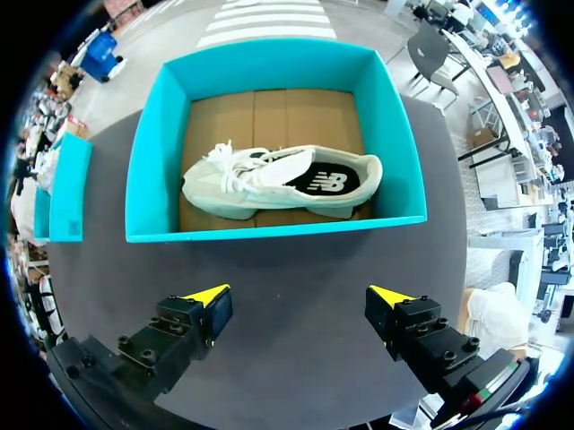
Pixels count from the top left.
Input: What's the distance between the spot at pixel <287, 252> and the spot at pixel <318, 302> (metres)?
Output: approx 0.108 metres
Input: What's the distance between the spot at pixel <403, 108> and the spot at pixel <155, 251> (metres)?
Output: approx 0.489 metres
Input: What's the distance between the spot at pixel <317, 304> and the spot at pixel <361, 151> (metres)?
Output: approx 0.294 metres
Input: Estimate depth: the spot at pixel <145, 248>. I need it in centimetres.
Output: That's 28.7 centimetres.
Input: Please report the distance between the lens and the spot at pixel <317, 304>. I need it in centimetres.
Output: 31.3 centimetres, roughly.
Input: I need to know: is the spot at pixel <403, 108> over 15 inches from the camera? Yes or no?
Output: No
